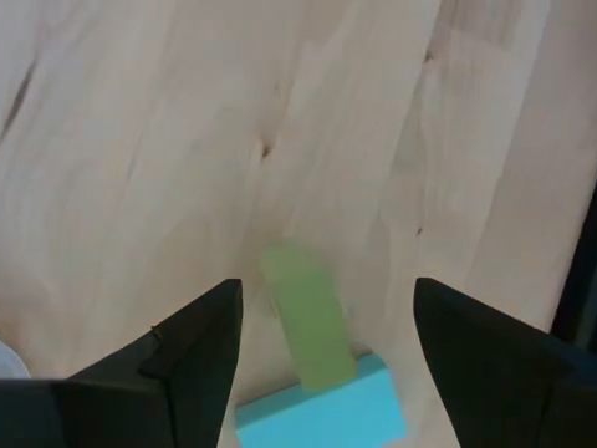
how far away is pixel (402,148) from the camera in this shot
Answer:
17.4 centimetres
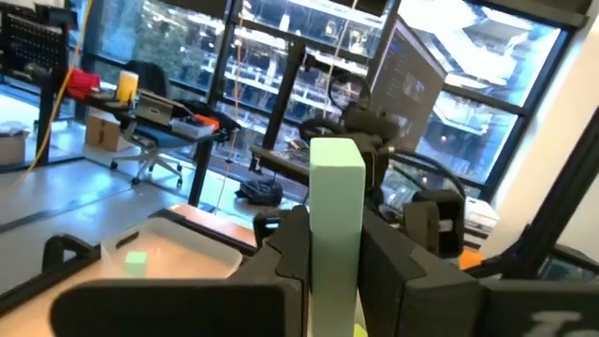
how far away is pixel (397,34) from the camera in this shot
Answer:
79.4 centimetres
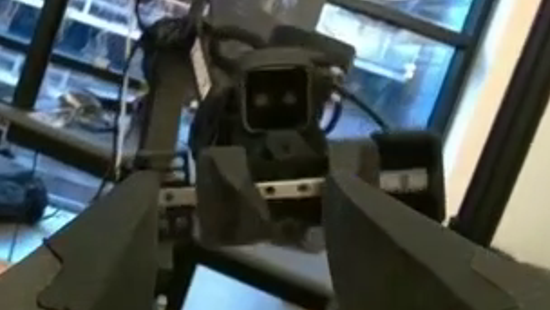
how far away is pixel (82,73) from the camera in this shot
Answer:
321.1 centimetres
